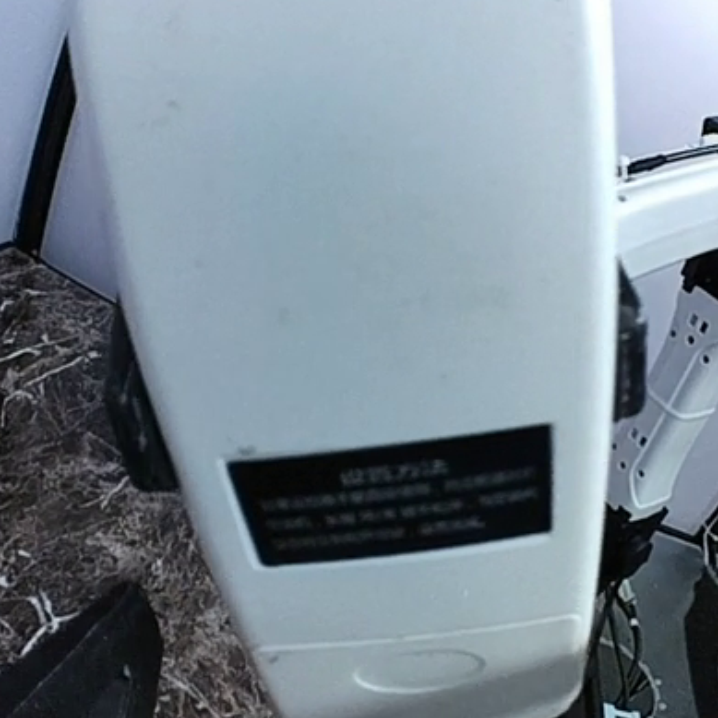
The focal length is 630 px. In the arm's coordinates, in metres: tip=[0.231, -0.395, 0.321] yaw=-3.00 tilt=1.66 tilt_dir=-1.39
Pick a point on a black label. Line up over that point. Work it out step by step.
Black label: pixel (469, 490)
Going straight down, the gripper lands: below the picture
Gap right in the picture ≈ -0.010 m
Gap up in the picture ≈ -0.013 m (as if seen from straight overhead; perspective puts the point's pixel above the landing spot)
Picture right, in the arm's axes = (cos(yaw), sin(yaw)) = (cos(-3.00), sin(-3.00)) = (-0.990, -0.141)
Picture up, in the arm's axes = (-sin(yaw), cos(yaw)) = (0.141, -0.990)
Move = gap right · picture right + gap up · picture up = -0.010 · (-0.990, -0.141) + (-0.013) · (0.141, -0.990) = (0.008, 0.014) m
Target = tip + move = (0.231, -0.395) + (0.008, 0.014) = (0.239, -0.381) m
Length of the move = √(0.008² + 0.014²) = 0.016 m
Lined up already (within 0.02 m)? 0.016 < 0.02, so yes
